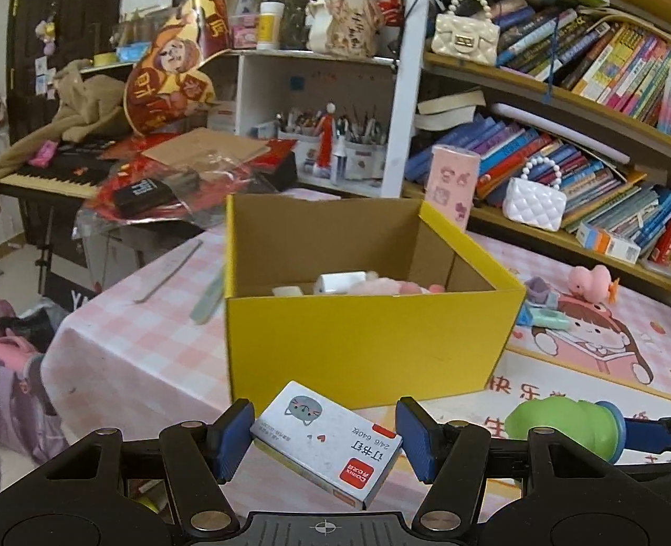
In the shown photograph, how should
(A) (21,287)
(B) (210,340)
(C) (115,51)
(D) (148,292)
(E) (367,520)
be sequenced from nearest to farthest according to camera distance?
(E) (367,520)
(B) (210,340)
(D) (148,292)
(C) (115,51)
(A) (21,287)

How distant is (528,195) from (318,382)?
61.7cm

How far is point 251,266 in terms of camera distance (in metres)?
0.462

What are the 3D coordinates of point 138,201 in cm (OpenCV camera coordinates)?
(-34.0, -13.1, 61.4)

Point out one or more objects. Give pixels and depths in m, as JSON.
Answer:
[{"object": "open yellow cardboard box", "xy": [362, 343], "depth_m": 0.282}, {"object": "pink checked counter", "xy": [136, 337], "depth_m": 0.365}, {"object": "small white staple box", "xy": [325, 443], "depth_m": 0.124}]

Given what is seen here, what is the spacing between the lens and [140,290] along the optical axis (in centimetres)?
44.0

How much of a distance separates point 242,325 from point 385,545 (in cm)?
21.3

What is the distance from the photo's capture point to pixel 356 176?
927mm

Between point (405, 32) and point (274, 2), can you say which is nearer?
point (405, 32)

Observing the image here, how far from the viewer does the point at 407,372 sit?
0.311m

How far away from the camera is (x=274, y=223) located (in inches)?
17.53

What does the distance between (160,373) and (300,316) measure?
16.6cm

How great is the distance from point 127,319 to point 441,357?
1.077ft

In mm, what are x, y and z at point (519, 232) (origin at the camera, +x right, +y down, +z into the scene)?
(392, -93, 772)

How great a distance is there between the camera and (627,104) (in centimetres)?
59.0

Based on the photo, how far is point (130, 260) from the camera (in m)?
1.233

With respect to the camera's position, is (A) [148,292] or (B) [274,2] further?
(B) [274,2]

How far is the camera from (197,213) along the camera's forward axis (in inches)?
24.44
